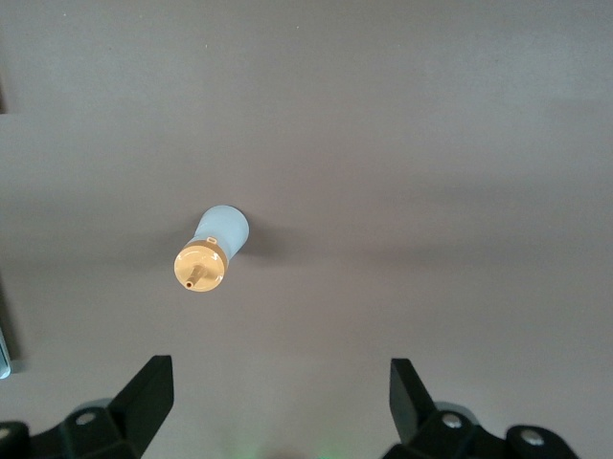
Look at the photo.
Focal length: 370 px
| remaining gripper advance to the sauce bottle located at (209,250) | 23 centimetres. |
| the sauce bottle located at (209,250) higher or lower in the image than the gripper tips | Higher. |
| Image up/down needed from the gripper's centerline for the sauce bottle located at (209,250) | Up. |
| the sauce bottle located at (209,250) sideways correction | Left: 9 centimetres. |
